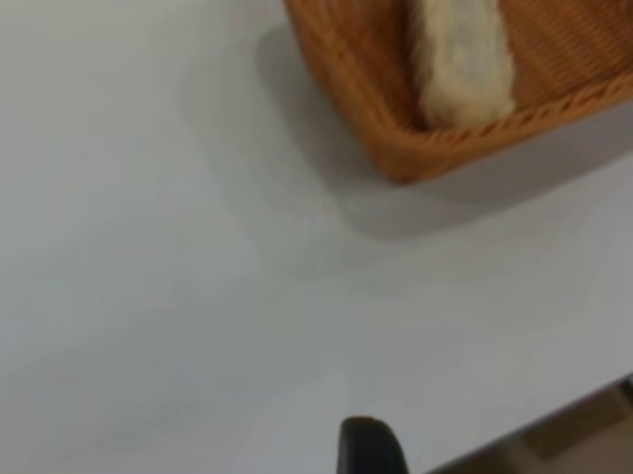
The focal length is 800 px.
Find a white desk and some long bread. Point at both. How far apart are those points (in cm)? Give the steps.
White desk: at (85, 298), depth ≈ 50.7 cm
Long bread: at (462, 48), depth ≈ 51.5 cm
Offset across the image ≈ 28.8 cm
Depth offset = 51.5 - 50.7 = 0.8 cm
Total distance = √(offset across the image² + depth offset²) = √(28.8² + 0.8²) = 28.8 cm
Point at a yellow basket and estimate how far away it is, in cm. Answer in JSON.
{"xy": [411, 146], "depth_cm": 43.9}
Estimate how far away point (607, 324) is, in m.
0.49
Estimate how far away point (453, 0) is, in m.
0.53
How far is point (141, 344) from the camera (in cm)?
49.1
